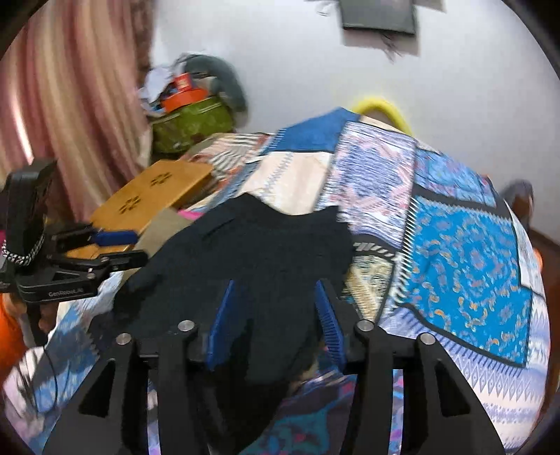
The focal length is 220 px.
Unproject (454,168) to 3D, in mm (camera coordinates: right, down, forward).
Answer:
(394, -141, 334)

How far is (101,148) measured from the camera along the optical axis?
100.0 cm

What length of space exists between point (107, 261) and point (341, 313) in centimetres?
19.4

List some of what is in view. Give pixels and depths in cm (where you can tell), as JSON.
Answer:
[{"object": "curtain", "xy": [70, 105]}, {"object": "bedspread", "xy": [455, 252], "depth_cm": 21.3}, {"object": "orange box", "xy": [185, 100], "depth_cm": 106.6}, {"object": "pants", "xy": [259, 252], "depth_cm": 22.2}]

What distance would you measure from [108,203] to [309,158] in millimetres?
693

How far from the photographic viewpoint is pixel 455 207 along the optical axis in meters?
0.281

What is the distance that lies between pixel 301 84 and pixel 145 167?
47.70 inches

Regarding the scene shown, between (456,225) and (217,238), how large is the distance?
0.359 meters

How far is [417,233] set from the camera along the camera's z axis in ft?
0.901

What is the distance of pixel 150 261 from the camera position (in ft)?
0.772

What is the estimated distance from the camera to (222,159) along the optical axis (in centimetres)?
77.0

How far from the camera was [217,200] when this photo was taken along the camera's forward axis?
18.15 inches

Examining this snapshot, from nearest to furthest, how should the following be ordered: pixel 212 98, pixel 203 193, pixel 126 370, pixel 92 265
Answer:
pixel 126 370 < pixel 92 265 < pixel 203 193 < pixel 212 98

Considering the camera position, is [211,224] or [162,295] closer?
[162,295]

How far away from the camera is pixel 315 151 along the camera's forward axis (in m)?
0.451

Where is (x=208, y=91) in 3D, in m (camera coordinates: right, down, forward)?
(-0.437, -0.921, 1.139)

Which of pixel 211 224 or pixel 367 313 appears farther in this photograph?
pixel 211 224

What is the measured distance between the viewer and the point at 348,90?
0.975 m
